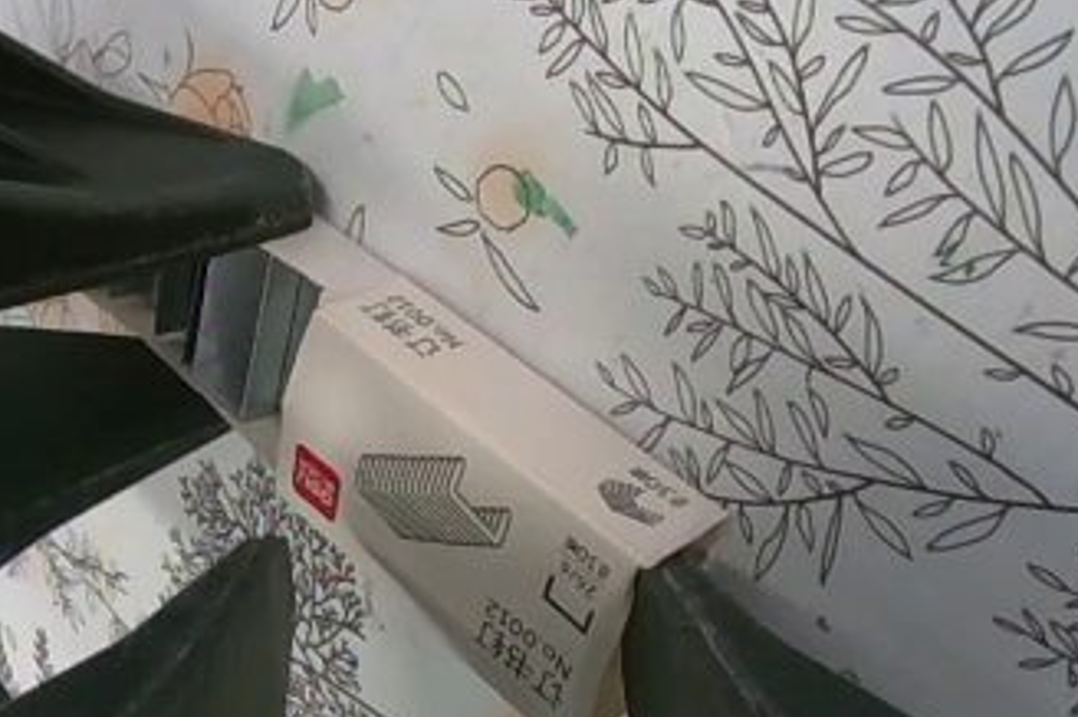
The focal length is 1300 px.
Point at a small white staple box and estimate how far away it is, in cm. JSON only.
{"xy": [507, 508], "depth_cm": 14.4}
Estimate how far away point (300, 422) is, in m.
0.164
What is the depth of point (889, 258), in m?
0.124
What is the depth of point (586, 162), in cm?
14.6
